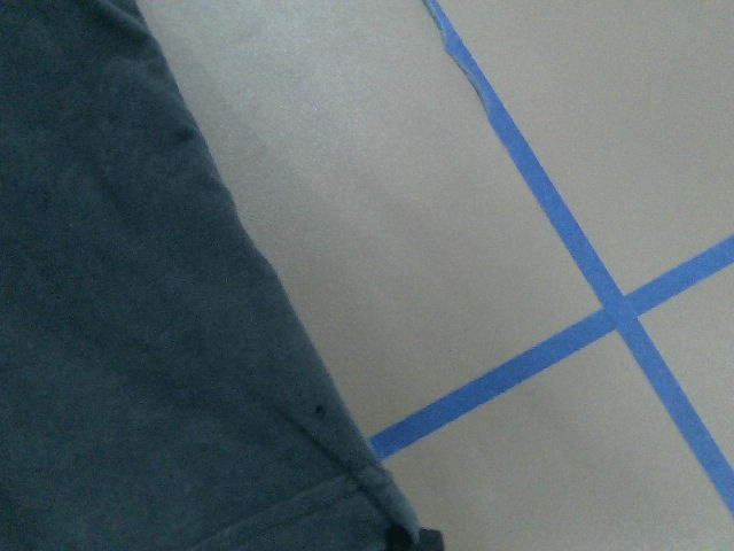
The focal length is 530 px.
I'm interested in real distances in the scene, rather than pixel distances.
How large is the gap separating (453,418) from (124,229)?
15.4 centimetres

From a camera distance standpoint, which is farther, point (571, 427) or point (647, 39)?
point (647, 39)

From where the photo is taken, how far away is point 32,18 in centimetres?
23.2

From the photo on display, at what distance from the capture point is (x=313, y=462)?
0.619ft

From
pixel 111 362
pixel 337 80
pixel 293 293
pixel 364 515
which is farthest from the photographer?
pixel 337 80

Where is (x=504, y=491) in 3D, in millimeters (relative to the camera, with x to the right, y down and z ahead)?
(54, 87, 211)

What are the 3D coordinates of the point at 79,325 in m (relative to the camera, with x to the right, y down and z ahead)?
(-0.113, 0.020, 0.207)

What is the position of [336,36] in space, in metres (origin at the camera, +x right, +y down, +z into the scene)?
(-0.015, -0.114, 0.253)

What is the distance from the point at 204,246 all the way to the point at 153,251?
2.1 cm

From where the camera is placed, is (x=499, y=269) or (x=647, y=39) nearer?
(x=499, y=269)

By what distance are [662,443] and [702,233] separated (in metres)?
0.092

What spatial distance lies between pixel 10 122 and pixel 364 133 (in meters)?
0.151

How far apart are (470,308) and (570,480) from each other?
0.079m

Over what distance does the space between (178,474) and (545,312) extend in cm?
15.8

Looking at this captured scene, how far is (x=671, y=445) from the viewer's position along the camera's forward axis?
214 millimetres

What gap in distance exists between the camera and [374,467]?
0.183 meters

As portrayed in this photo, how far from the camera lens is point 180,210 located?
0.213 meters

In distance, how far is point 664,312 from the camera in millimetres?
225

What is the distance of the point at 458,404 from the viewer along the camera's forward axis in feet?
0.714

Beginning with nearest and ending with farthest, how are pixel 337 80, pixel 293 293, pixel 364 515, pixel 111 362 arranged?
pixel 364 515 < pixel 111 362 < pixel 293 293 < pixel 337 80

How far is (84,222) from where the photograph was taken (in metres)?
0.215

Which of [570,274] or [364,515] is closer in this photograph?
[364,515]

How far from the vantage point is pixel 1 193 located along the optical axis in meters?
0.218
